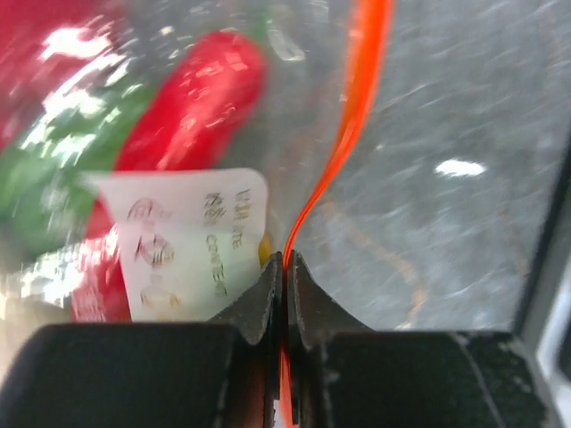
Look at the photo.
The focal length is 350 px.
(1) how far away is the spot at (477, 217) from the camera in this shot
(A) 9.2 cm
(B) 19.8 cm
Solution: (B)
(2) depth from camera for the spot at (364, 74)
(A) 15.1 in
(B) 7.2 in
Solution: (B)
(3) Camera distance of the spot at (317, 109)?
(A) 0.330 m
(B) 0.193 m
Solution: (B)
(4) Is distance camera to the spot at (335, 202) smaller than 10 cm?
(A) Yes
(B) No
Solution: (B)
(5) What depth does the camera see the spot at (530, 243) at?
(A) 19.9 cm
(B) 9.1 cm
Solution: (A)
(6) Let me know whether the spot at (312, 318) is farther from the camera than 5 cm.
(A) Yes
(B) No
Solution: (A)
